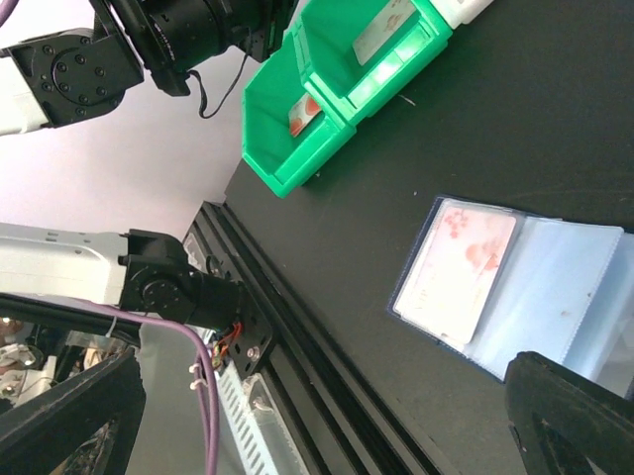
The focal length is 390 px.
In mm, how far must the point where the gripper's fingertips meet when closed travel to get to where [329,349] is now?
265

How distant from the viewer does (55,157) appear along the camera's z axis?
609 mm

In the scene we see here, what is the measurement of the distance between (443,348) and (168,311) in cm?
28.0

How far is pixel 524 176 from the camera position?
0.26m

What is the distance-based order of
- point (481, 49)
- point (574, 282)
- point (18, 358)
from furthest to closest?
point (18, 358), point (481, 49), point (574, 282)

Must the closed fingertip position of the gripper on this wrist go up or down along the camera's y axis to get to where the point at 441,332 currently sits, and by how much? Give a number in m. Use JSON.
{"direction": "down", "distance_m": 0.030}

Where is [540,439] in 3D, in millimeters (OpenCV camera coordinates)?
(48, 43, 81)

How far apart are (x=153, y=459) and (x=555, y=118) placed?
24.29 inches

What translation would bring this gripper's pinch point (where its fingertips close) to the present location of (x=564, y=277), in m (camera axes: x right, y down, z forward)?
(0.130, -0.013, 0.108)

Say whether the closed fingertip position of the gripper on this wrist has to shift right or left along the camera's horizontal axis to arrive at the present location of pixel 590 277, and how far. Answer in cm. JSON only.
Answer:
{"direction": "right", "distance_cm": 13.7}

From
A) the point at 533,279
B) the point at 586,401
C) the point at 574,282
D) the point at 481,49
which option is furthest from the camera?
the point at 481,49

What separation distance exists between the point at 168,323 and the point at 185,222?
0.37 m

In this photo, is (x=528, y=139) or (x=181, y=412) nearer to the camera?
(x=528, y=139)

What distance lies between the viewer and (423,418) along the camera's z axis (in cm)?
25.9

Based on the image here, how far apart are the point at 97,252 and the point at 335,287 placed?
22.8 centimetres

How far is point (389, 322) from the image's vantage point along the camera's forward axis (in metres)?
0.31

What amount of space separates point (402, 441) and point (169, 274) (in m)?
0.27

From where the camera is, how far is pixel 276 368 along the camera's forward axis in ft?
1.29

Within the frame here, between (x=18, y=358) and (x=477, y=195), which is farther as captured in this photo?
(x=18, y=358)

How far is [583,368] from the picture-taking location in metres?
0.18

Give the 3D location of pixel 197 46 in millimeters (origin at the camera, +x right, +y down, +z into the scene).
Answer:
(-93, -155, 309)

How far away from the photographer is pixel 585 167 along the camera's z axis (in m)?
0.23

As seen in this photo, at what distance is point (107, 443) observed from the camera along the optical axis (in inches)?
3.23

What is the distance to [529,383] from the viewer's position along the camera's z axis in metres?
0.08

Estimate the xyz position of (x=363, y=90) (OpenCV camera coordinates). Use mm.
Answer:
(49, -145, 378)

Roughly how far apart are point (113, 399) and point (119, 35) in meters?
0.28

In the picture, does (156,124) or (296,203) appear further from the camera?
(156,124)
